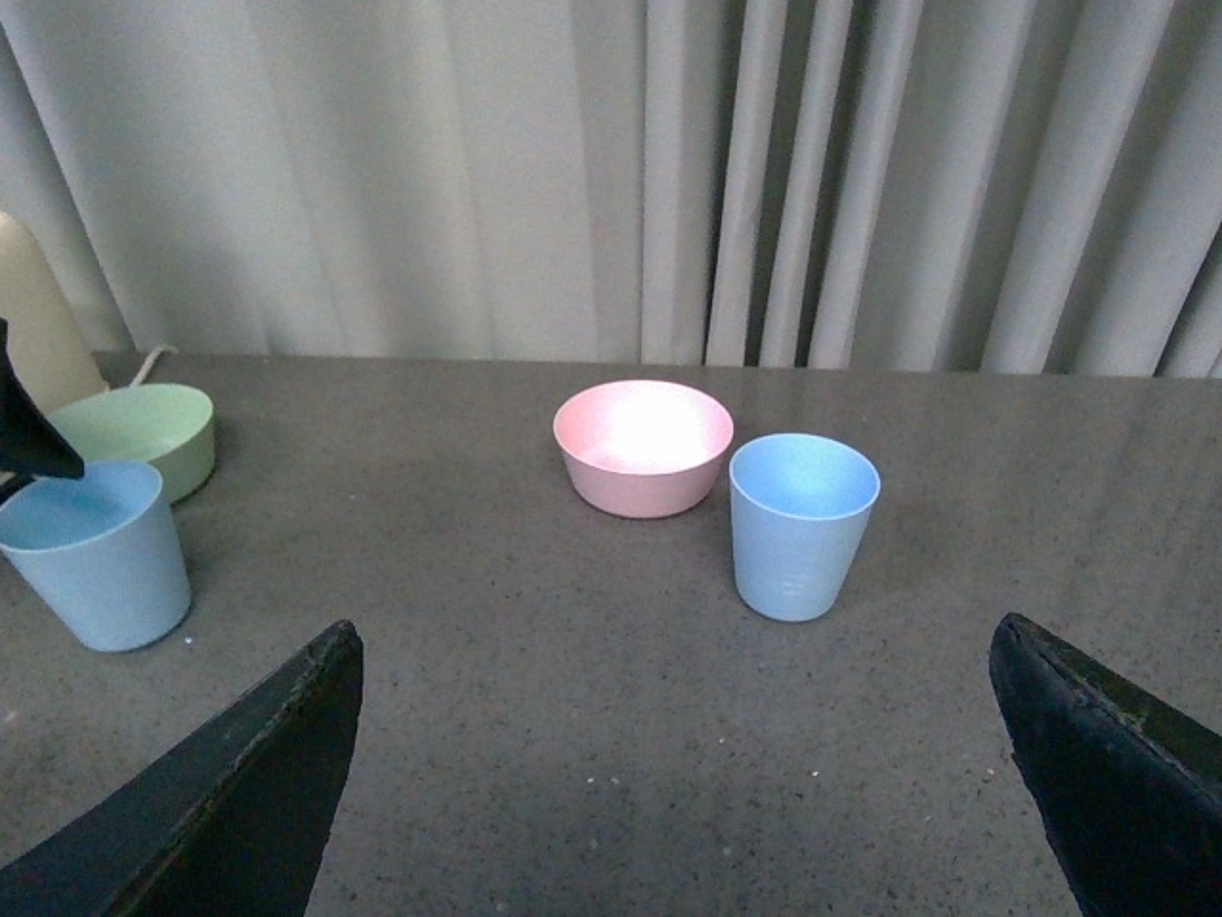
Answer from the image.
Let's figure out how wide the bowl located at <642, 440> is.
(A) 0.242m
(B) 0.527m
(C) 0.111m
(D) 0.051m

C

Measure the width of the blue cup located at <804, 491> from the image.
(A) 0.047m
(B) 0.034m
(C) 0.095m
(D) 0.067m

D

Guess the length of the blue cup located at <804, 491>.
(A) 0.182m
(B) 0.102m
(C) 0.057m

B

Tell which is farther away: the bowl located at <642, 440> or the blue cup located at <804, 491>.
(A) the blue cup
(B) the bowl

B

